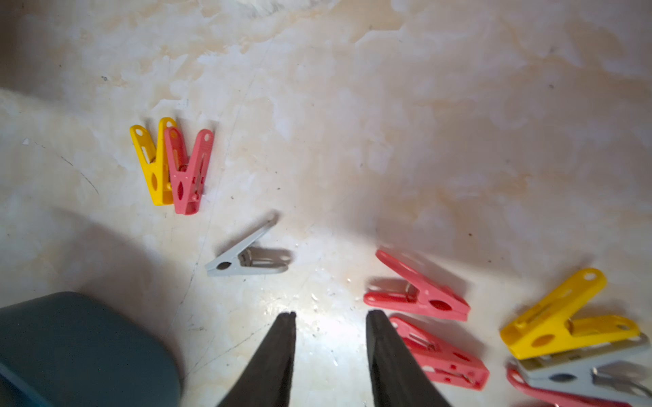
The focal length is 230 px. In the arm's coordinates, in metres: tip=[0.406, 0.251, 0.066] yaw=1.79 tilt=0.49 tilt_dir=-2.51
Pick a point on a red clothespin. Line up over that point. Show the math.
Red clothespin: pixel (429, 300)
Spot straight below the gripper: (352, 285)
Error right in the image ~ 0.043 m
Error up in the image ~ 0.000 m
Image right, in the arm's axes = (cos(yaw), sin(yaw)) = (cos(1.79), sin(1.79)) = (-0.217, 0.976)
Image up, in the arm's axes = (-sin(yaw), cos(yaw)) = (-0.976, -0.217)
Move = error right * image right + error up * image up = 0.043 * (-0.217, 0.976) + 0.000 * (-0.976, -0.217) = (-0.009, 0.042) m
Goal = tip + move = (0.406, 0.251) + (-0.009, 0.042) = (0.397, 0.293) m
Length of the move = sqrt((-0.009)**2 + 0.042**2) = 0.043 m
Already lined up (within 0.02 m)? 0.043 >= 0.02, so no
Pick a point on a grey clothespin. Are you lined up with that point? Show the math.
Grey clothespin: pixel (564, 372)
Spot straight below the gripper: (352, 285)
Error right in the image ~ 0.109 m
Error up in the image ~ -0.030 m
Image right, in the arm's axes = (cos(yaw), sin(yaw)) = (cos(1.79), sin(1.79)) = (-0.217, 0.976)
Image up, in the arm's axes = (-sin(yaw), cos(yaw)) = (-0.976, -0.217)
Move = error right * image right + error up * image up = 0.109 * (-0.217, 0.976) + (-0.030) * (-0.976, -0.217) = (0.006, 0.113) m
Goal = tip + move = (0.406, 0.251) + (0.006, 0.113) = (0.412, 0.364) m
Length of the move = sqrt(0.006**2 + 0.113**2) = 0.113 m
Lined up (within 0.02 m)? 0.113 >= 0.02, so no
